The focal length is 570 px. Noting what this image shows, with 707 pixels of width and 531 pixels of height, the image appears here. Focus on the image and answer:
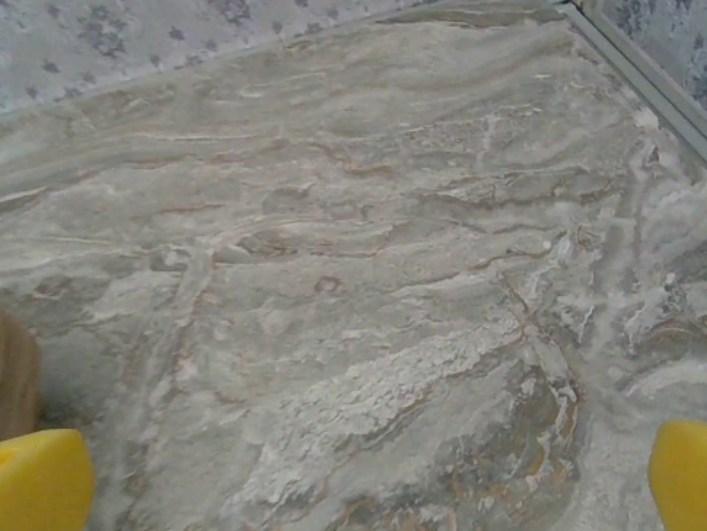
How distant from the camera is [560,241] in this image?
1.034 feet

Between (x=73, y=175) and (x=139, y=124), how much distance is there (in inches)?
2.56

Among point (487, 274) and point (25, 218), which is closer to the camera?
point (487, 274)

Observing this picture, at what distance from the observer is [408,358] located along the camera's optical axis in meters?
0.288

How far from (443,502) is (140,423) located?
0.154m

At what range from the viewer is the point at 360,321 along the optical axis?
1.002ft

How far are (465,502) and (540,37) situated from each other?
13.92 inches

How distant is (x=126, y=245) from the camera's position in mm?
370

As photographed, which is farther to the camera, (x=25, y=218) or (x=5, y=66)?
(x=5, y=66)

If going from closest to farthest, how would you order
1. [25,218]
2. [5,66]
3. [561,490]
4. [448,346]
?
[561,490]
[448,346]
[25,218]
[5,66]

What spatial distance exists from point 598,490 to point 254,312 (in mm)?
190

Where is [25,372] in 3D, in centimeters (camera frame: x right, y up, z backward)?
(-14.5, -4.7, -25.6)

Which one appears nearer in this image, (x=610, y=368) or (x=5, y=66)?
(x=610, y=368)

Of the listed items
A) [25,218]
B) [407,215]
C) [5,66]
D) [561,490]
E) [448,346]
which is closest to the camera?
[561,490]

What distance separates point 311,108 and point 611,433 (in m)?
0.299

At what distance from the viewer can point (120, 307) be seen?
1.116 feet

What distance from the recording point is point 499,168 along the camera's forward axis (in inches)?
14.05

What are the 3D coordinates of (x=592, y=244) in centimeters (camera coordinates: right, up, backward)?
(13.2, 1.2, -31.0)

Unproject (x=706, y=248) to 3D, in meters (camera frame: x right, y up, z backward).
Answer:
(0.187, 0.009, -0.296)

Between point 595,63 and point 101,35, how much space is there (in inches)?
16.19

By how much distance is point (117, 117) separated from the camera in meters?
0.463

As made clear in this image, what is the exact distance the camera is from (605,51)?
0.418 m

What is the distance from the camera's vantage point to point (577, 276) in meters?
0.300
